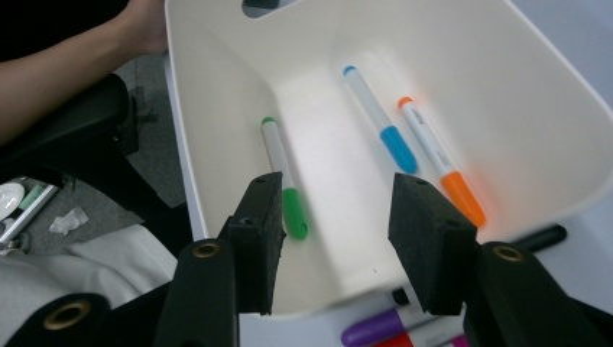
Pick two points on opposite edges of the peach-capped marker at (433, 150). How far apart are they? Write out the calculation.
Actual span ≈ 12.9 cm
Edge pixels: (403, 99), (478, 226)
Apparent span = √((478 - 403)² + (226 - 99)²) = 147 px
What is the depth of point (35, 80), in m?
0.346
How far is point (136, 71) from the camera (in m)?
1.489
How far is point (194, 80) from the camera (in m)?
0.215
